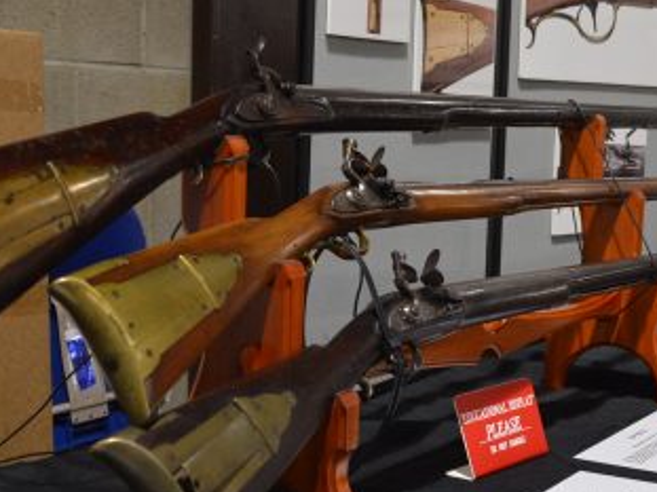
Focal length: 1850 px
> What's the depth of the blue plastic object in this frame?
About 2.77 metres.
